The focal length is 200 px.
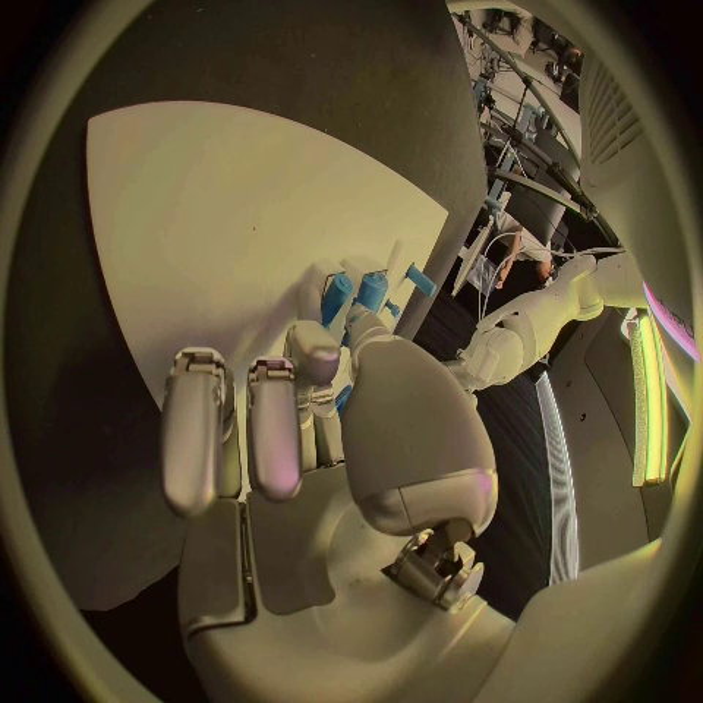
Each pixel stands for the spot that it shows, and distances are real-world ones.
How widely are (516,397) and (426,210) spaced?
7.474ft

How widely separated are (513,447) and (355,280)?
6.369 feet

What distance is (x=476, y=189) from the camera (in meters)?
0.343

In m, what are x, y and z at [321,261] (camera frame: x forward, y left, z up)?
(0.129, 0.017, 0.049)

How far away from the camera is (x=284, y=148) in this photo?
0.068 m

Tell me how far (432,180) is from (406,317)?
0.286 m

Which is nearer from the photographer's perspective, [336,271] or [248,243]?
[248,243]

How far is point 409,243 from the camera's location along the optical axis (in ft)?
0.710

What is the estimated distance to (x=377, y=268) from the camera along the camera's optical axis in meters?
0.158

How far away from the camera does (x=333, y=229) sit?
4.71 inches

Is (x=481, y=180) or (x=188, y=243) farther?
(x=481, y=180)

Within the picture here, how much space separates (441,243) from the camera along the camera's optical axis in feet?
1.109

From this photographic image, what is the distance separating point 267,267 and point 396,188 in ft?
0.394

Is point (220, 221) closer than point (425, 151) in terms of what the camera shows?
Yes

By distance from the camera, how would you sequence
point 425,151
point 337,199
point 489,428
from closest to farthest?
point 337,199, point 425,151, point 489,428

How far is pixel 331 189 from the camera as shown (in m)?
0.100

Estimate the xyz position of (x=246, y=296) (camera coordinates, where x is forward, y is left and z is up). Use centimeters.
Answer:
(9.8, 5.4, 2.4)

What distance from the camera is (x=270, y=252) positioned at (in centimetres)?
9.5

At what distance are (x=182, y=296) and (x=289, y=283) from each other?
63 millimetres

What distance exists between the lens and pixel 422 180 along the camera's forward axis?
16.5 cm

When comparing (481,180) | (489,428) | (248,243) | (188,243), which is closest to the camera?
(188,243)

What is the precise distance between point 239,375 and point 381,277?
4.98 inches

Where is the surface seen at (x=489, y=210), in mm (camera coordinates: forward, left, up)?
(1032, -1015, 793)
